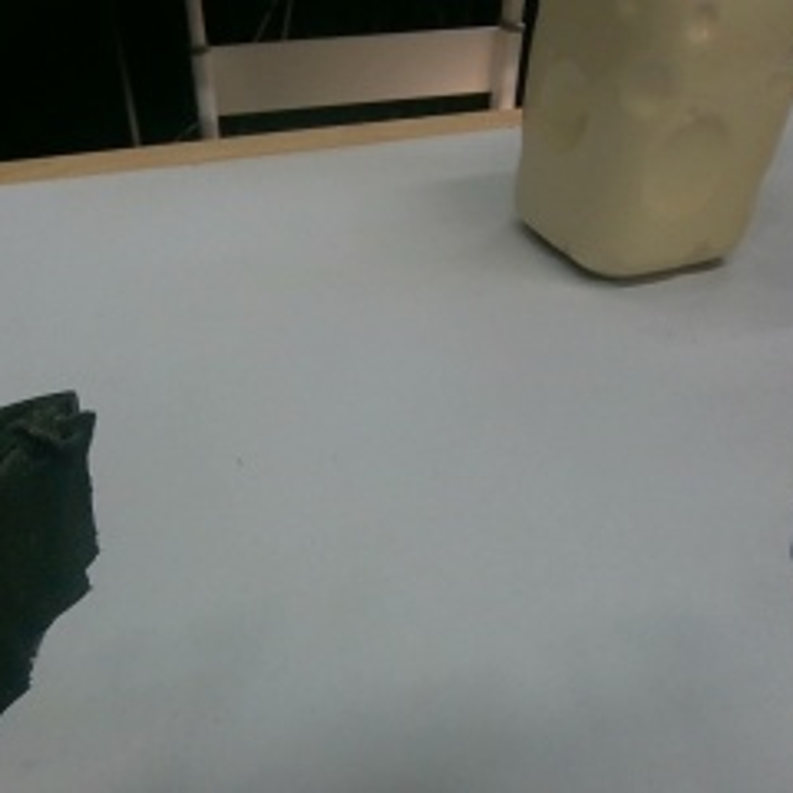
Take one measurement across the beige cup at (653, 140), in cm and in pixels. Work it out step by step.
Actual span: about 9.8 cm
Edges: (523, 140), (778, 140)
Span in the image = 778 - 523 = 255 px
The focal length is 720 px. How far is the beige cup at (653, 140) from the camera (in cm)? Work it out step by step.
Depth = focal length * actual span / span in the image = 720 * 9.8 / 255 = 27.7 cm
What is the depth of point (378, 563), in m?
0.185
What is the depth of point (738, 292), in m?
0.296
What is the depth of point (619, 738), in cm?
15.0
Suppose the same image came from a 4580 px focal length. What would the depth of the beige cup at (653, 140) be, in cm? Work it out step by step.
Depth = focal length * actual span / span in the image = 4580 * 9.8 / 255 = 176.0 cm
